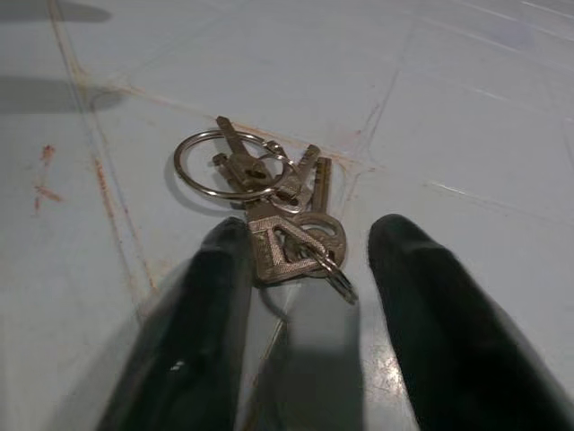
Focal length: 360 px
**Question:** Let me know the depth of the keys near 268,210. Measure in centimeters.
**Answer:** 12.4

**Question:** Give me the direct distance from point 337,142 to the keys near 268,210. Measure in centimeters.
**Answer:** 5.2

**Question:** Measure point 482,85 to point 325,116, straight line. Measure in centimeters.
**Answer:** 12.1

